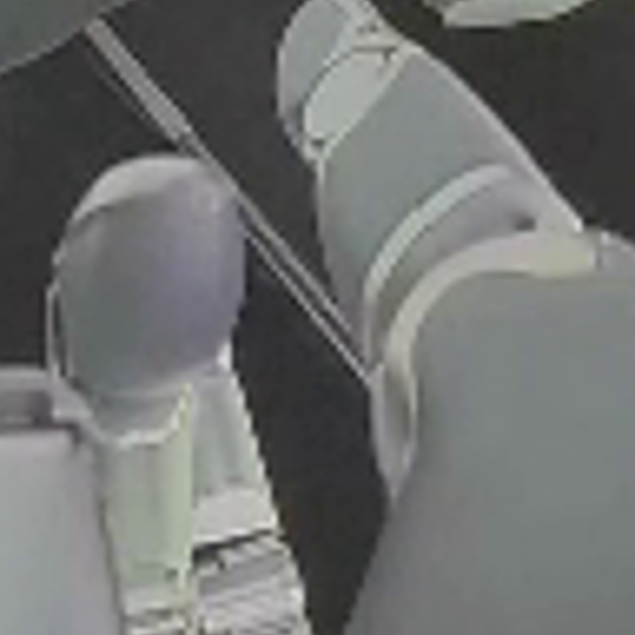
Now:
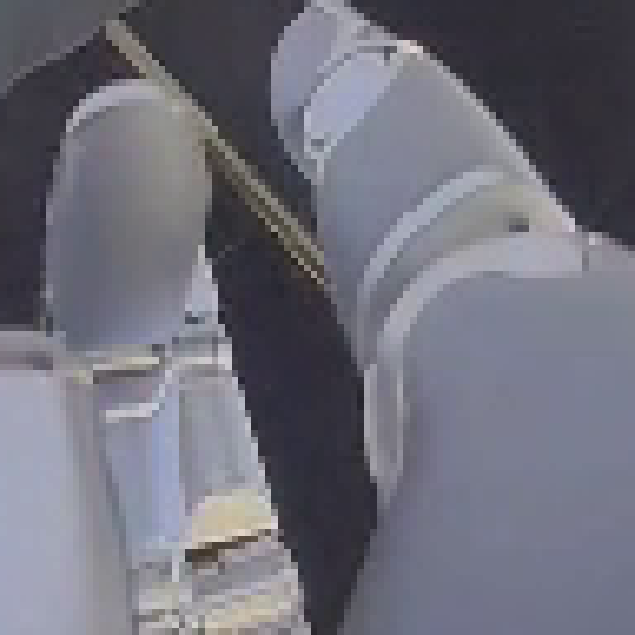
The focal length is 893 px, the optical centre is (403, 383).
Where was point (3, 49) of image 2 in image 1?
out of view
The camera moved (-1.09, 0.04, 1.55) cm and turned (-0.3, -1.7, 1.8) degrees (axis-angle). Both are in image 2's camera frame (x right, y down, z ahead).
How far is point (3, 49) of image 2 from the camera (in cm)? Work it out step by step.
Match in image 1: out of view, so can't triangulate
Depth ≈ 38.1 cm
